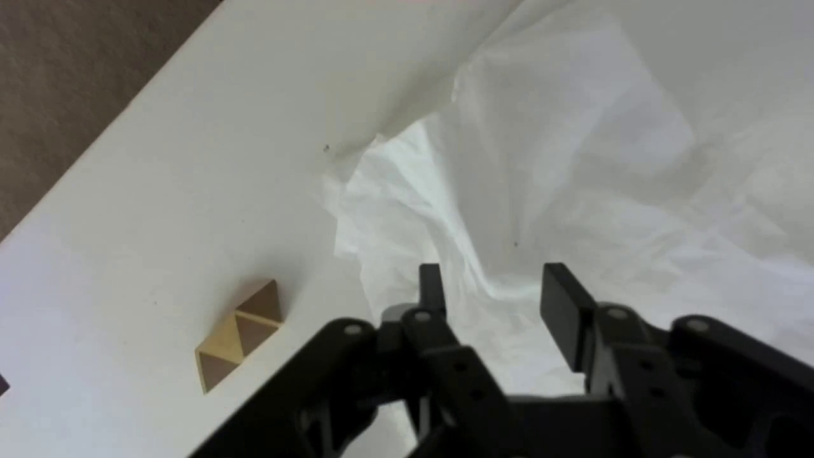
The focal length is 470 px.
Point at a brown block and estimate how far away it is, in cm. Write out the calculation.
Pixel: (247, 326)
Endpoints: (198, 371), (278, 297)
Apparent size = √((278 - 198)² + (371 - 297)²) = 109 px
Physical size ≈ 5.4 cm
Distance from the camera = focal length · physical size / apparent size = 470 · 5.4 / 109 = 23.3 cm
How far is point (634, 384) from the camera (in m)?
0.091
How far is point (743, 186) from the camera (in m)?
0.182
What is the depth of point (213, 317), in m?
0.251
